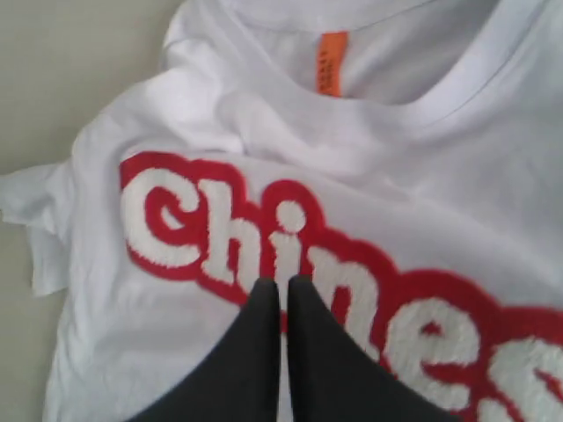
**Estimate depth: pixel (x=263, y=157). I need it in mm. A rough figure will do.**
Roughly 248 mm.

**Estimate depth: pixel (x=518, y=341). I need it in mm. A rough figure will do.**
Roughly 159 mm.

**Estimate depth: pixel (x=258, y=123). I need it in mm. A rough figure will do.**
Roughly 256 mm.

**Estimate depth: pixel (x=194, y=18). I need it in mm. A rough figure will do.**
Roughly 289 mm.

